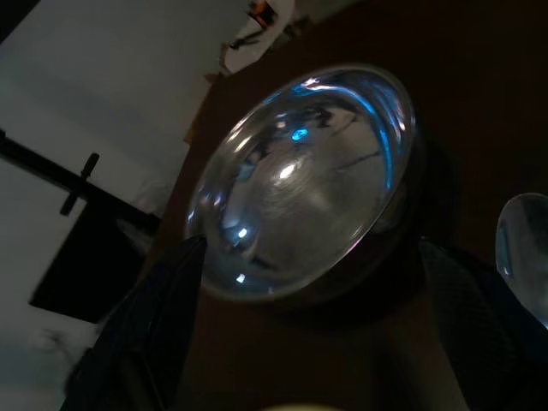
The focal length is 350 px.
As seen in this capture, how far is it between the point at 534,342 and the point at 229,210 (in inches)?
8.28

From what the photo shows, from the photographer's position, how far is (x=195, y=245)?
3.89 inches

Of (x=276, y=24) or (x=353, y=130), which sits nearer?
(x=353, y=130)

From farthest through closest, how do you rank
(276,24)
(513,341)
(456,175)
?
(276,24) > (456,175) > (513,341)

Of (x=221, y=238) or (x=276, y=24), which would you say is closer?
(x=221, y=238)

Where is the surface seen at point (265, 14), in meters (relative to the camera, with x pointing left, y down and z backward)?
(0.036, -0.682, -1.263)

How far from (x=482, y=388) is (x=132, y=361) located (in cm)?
7.3

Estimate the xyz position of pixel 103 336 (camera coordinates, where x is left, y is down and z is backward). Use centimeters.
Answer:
(3.5, 2.7, -7.0)

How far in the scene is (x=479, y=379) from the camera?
0.248 ft

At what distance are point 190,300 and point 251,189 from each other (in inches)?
6.94

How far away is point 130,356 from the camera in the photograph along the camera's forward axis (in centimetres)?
6.5

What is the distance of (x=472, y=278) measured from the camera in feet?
0.261

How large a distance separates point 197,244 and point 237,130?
7.60 inches

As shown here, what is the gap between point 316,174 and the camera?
23.5 centimetres

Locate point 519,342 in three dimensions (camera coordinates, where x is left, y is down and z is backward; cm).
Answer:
(-4.6, 2.7, -6.5)

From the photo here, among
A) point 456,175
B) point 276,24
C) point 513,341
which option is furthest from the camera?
point 276,24

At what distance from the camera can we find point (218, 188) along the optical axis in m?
0.267

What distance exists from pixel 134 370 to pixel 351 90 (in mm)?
201

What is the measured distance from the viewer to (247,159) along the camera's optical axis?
273 millimetres

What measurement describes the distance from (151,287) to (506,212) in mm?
151

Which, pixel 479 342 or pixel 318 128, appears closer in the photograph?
pixel 479 342

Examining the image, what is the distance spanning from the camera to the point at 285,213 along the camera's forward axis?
9.18 inches

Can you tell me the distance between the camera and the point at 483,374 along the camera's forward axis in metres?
0.074
